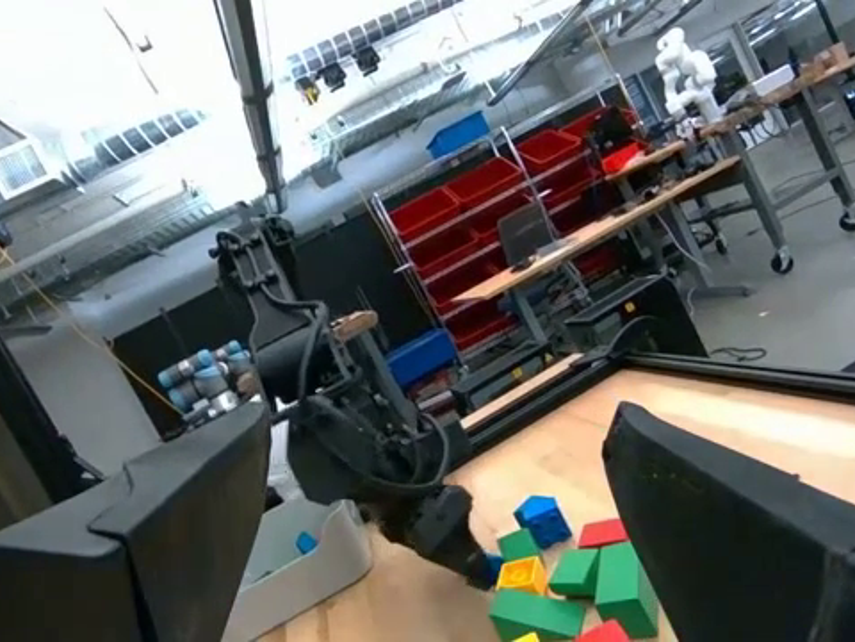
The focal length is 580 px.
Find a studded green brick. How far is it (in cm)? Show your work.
Pixel: (574, 573)
Endpoints: (571, 597), (576, 551)
Size in the image = sqrt((576 - 571)^2 + (597 - 551)^2) = 46 px
Physical size: about 3.6 cm
Depth = focal length * physical size / size in the image = 580 * 3.6 / 46 = 45.4 cm
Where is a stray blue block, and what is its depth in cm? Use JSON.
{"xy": [538, 516], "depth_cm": 50.4}
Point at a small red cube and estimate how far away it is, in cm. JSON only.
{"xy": [602, 534], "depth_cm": 45.2}
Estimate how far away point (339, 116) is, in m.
4.731
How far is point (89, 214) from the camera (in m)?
4.422
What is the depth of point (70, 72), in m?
3.314
